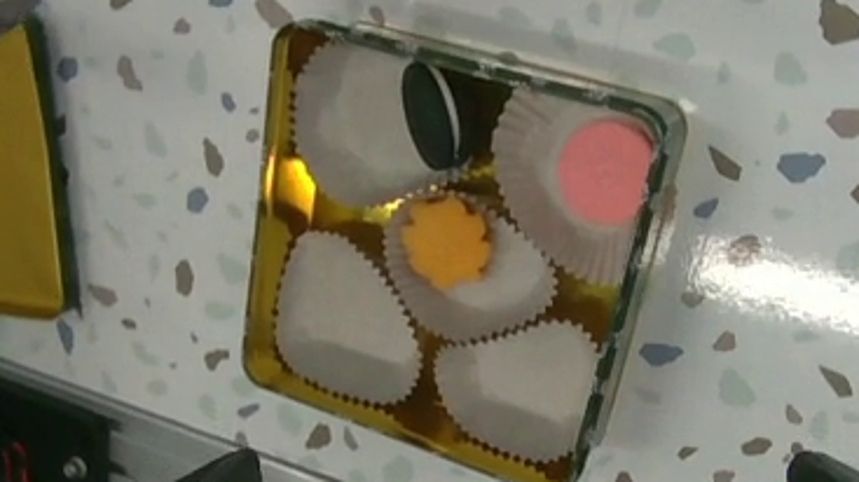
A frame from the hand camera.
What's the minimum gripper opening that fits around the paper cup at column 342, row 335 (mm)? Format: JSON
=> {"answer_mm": 72}
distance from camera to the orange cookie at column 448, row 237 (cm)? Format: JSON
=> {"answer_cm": 41.8}
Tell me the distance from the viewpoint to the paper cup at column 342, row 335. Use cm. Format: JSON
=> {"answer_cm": 45.9}
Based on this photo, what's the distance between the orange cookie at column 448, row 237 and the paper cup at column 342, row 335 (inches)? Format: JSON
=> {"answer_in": 3.2}
